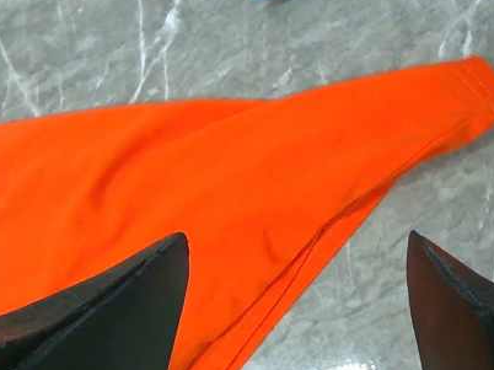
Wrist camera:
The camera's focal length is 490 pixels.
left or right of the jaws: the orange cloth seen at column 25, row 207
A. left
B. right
A.
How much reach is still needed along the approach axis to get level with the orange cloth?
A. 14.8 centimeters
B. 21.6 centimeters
A.
